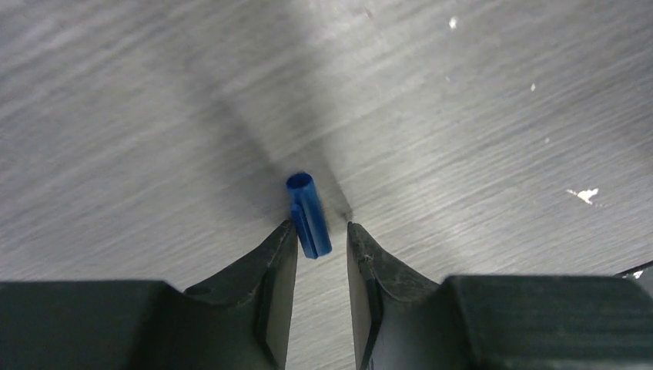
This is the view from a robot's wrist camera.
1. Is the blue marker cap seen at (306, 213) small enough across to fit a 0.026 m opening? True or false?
true
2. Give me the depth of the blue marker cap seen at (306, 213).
~5.5 in
